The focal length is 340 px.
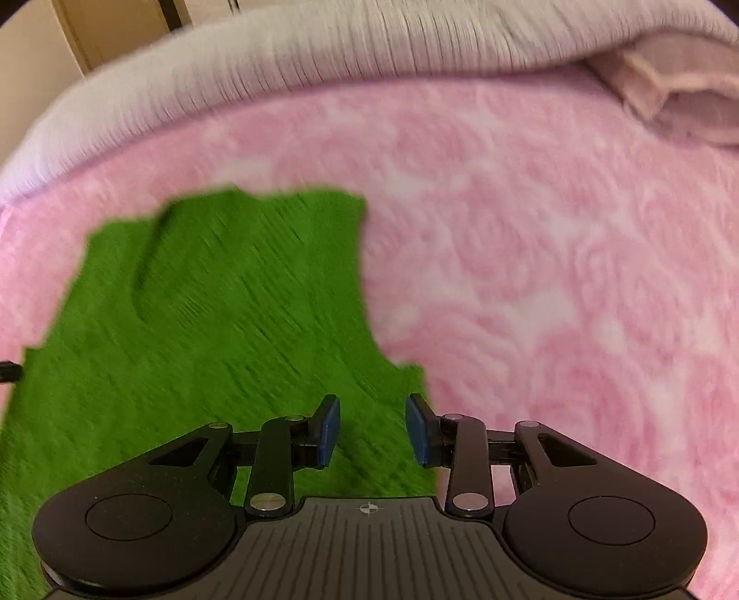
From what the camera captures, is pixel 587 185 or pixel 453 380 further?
pixel 587 185

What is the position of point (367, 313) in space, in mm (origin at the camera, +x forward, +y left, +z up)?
(226, -2, 2)

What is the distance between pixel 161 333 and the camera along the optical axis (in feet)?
0.736

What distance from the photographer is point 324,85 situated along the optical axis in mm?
436

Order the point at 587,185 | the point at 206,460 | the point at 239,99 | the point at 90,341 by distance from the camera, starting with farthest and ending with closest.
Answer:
the point at 239,99 → the point at 587,185 → the point at 90,341 → the point at 206,460

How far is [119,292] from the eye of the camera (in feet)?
0.834

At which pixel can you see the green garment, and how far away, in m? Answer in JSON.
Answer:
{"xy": [208, 323], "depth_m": 0.225}

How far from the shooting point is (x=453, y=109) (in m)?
0.357

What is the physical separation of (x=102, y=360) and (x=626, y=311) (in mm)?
406

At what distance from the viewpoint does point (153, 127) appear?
474 mm

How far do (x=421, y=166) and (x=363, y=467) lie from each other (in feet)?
0.874

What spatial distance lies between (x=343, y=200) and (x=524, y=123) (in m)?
0.259

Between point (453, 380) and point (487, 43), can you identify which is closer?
point (453, 380)

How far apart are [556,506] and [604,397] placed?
163 millimetres

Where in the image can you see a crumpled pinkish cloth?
[669,101]

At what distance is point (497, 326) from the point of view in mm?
207

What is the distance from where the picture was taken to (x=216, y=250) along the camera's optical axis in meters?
0.262

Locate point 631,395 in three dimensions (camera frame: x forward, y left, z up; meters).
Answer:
(0.164, -0.170, -0.050)

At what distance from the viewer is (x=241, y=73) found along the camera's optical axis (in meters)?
0.413

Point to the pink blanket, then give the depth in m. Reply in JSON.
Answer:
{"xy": [554, 276], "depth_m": 0.220}
